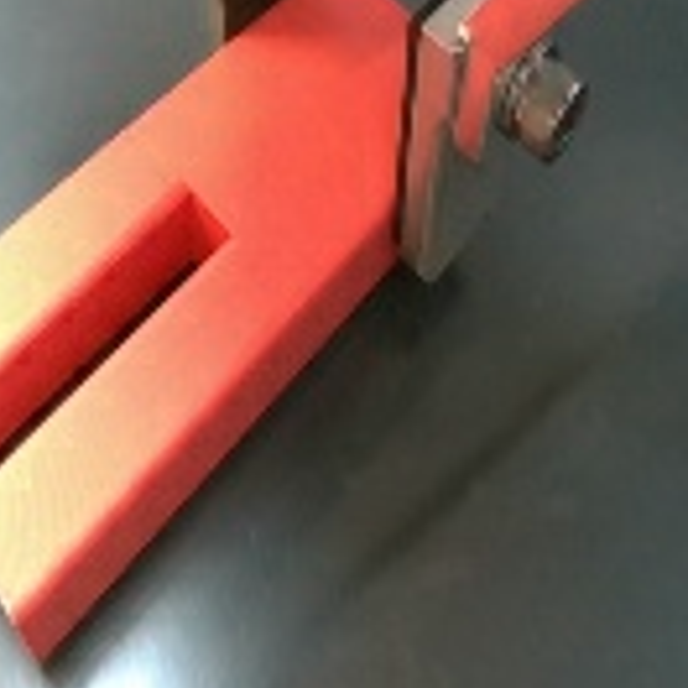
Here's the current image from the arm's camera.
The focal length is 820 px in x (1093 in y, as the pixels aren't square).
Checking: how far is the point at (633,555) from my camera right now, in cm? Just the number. 10.1
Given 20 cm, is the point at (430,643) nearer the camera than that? yes
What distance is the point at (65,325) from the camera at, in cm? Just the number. 12.6
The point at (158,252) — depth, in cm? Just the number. 13.5
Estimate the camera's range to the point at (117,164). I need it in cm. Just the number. 13.4
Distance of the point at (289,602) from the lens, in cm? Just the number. 12.4
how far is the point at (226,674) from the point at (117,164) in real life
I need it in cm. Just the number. 6.4
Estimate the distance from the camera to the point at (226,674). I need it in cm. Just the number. 11.9
